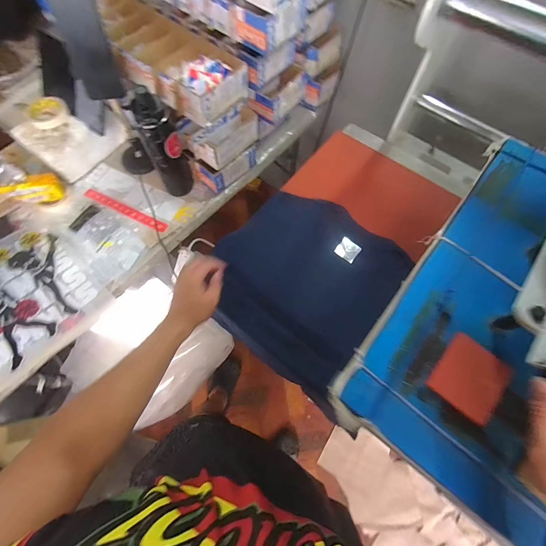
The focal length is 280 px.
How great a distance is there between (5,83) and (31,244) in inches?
30.58

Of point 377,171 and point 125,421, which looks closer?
point 125,421

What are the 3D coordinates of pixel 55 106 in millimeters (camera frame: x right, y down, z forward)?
(-597, -456, 779)

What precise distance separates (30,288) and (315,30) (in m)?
1.00

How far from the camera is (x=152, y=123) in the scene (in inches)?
23.28

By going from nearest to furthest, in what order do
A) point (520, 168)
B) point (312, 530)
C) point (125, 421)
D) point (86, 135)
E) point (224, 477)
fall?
point (312, 530), point (224, 477), point (125, 421), point (520, 168), point (86, 135)

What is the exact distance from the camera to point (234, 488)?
0.31 meters

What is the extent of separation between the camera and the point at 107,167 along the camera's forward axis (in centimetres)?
84.5

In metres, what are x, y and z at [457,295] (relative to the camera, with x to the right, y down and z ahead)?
(0.277, 0.034, 0.426)

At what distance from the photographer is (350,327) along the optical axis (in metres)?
0.63

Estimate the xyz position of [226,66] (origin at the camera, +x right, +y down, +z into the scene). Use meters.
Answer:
(-0.112, -0.491, 0.677)

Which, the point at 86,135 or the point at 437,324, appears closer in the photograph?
the point at 437,324

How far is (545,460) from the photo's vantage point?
25.6cm

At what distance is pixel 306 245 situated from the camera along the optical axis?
0.65 meters

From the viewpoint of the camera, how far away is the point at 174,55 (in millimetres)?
718

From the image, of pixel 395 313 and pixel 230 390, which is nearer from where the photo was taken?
pixel 395 313

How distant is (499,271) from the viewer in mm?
441

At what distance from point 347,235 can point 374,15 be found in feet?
2.17

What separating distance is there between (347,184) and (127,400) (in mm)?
588

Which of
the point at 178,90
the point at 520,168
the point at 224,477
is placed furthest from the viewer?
the point at 178,90

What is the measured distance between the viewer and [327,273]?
646 millimetres

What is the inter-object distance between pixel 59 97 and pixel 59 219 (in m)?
0.33

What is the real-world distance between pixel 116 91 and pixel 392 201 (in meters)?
0.66
